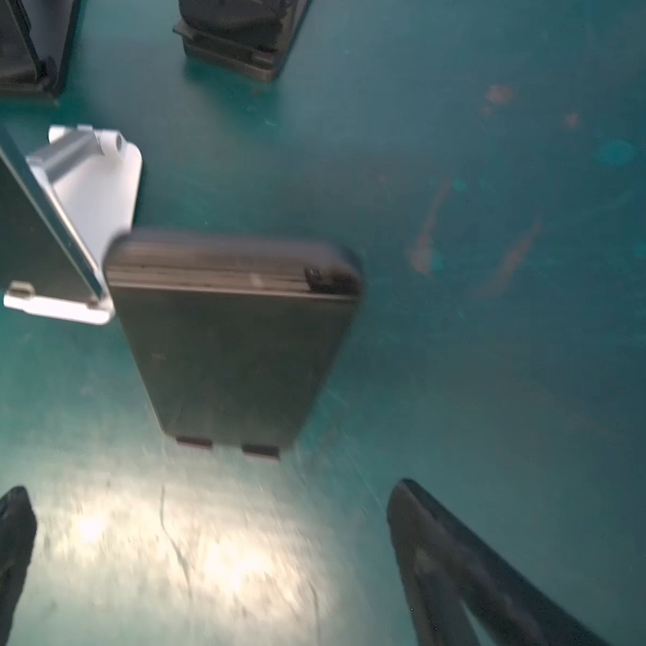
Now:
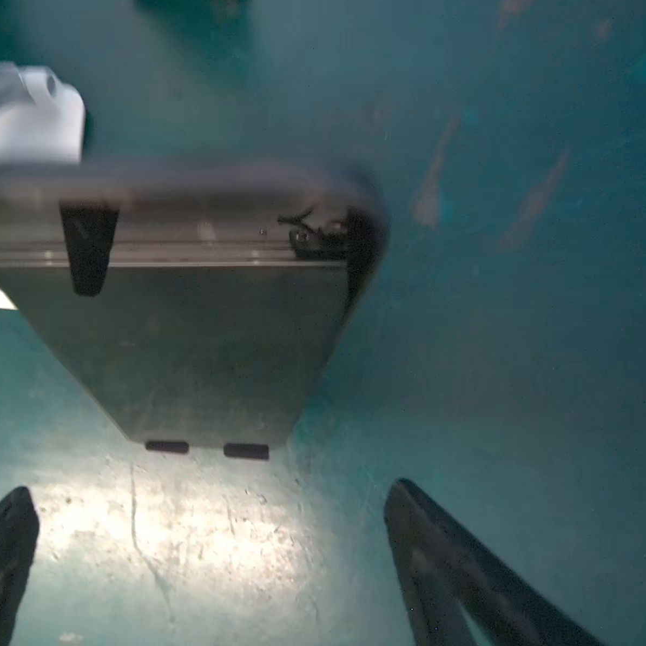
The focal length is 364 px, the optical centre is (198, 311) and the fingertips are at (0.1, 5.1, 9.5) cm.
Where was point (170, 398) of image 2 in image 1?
[196, 403]
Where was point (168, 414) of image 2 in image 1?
[195, 416]
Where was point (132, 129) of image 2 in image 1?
[179, 178]
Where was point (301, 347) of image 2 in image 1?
[309, 367]
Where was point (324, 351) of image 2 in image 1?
[324, 371]
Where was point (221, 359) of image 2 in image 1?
[240, 374]
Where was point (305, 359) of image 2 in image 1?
[312, 377]
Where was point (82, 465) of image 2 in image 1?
[121, 454]
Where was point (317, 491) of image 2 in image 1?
[320, 491]
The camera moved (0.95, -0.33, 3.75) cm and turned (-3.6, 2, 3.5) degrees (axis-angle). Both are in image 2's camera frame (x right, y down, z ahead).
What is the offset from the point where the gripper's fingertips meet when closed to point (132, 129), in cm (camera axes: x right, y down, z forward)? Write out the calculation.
In image 1: (179, 178)
Lens distortion: small
Without the rotation = (179, 178) rotated by (3.6, -2, -3.5) degrees = (157, 153)
Parallax in x = 157 − 132 = 25 px
Pixels from centre = 157 − 198 = -41 px
Depth = (focal length × move right − pixels from centre × move ahead) / parallax = (364 × 0.95 − (-41) × 3.75) / 25 = (345.8 − (-153.75)) / 25 = 499.55 / 25 = 20.0 cm
Right of the camera ≈ -3.6 cm
Down from the camera ≈ -9.3 cm
Offset = (right, down, depth) − fingertips = (-3.6, -9.3, 20.0) − (0.1, 5.1, 9.5) = (-3.7, -14.4, 10.5) cm
Between the fingers? no
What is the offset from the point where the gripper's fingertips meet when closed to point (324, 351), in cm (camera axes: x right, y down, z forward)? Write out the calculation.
In image 1: (324, 371)
Lens distortion: small, but non-square pixels can throw off triangulation
Depth ≈ 8.5 cm
Right of the camera = (x − centre x) × depth / focal length = (324 − 198) × 8.5 / 364 = 2.9 cm
Down from the camera = (y − centre y) × depth / focal length = (351 − 311) × 8.5 / 364 = 0.9 cm
Offset = (right, down, depth) − fingertips = (2.9, 0.9, 8.5) − (0.1, 5.1, 9.5) = (2.8, -4.2, -1.0) cm
Between the fingers? no
